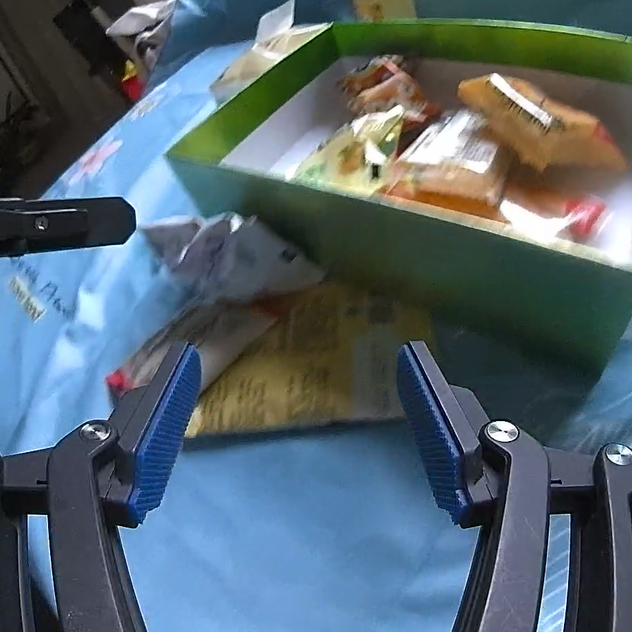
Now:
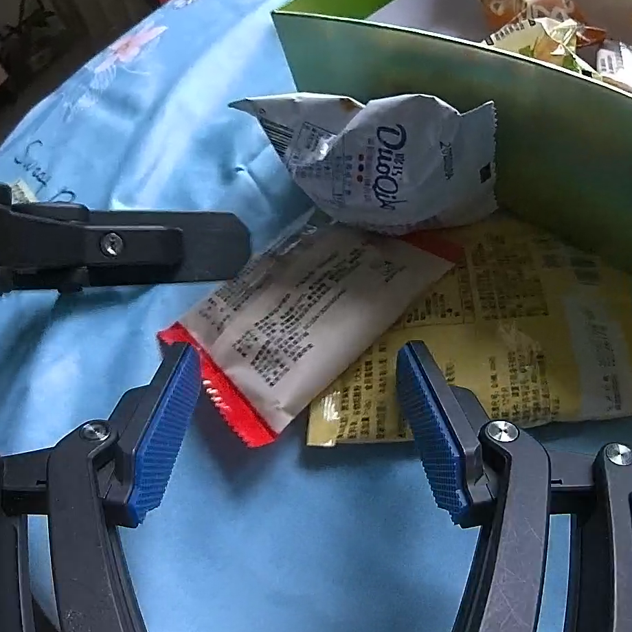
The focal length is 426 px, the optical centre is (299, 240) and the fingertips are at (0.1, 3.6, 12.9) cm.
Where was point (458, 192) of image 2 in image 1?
[292, 271]
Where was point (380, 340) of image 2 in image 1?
[227, 369]
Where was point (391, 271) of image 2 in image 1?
[234, 326]
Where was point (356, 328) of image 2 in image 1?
[212, 362]
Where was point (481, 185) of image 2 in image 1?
[307, 264]
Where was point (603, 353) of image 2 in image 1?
[378, 374]
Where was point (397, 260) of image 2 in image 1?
[240, 318]
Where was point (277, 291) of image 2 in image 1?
[169, 344]
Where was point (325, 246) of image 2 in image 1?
[200, 314]
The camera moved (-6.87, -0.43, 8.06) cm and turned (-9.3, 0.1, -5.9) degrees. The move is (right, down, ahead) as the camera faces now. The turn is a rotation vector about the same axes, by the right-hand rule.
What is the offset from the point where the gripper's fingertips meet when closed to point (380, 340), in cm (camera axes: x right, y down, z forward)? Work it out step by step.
Match in image 1: (227, 369)
Lens distortion: small
Corrected for the turn = (227, 369) rotated by (9.3, -0.1, 5.9) degrees = (220, 289)
Disparity in x = 220 - 380 = -160 px
Pixels from centre = 220 - 299 = -79 px
Depth = (focal length * move right - pixels from centre * move ahead) / disparity = (426 * (-6.87) - (-79) * 8.06) / (-160) = (-2926.62 - (-636.74)) / (-160) = -2289.88 / (-160) = 14.3 cm
Right of the camera ≈ 2.8 cm
Down from the camera ≈ 3.5 cm
From the fingertips = (right, down, depth) - fingertips = (2.8, 3.5, 14.3) - (0.1, 3.6, 12.9) = (2.7, -0.1, 1.4) cm
Between the fingers? maybe
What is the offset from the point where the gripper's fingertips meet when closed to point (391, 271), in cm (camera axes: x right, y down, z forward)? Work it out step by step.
Match in image 1: (234, 326)
Lens distortion: small
Corrected for the turn = (234, 326) rotated by (9.3, -0.1, 5.9) degrees = (230, 249)
Disparity in x = 230 - 391 = -161 px
Pixels from centre = 230 - 299 = -69 px
Depth = (focal length * move right - pixels from centre * move ahead) / disparity = (426 * (-6.87) - (-69) * 8.06) / (-161) = (-2926.62 - (-556.14)) / (-161) = -2370.48 / (-161) = 14.7 cm
Right of the camera = (x - centre x) * depth / focal length = (391 - 299) * 14.7 / 426 = 3.2 cm
Down from the camera = (y - centre y) * depth / focal length = (271 - 240) * 14.7 / 426 = 1.1 cm
From the fingertips = (right, down, depth) - fingertips = (3.2, 1.1, 14.7) - (0.1, 3.6, 12.9) = (3.1, -2.5, 1.8) cm
Between the fingers? no
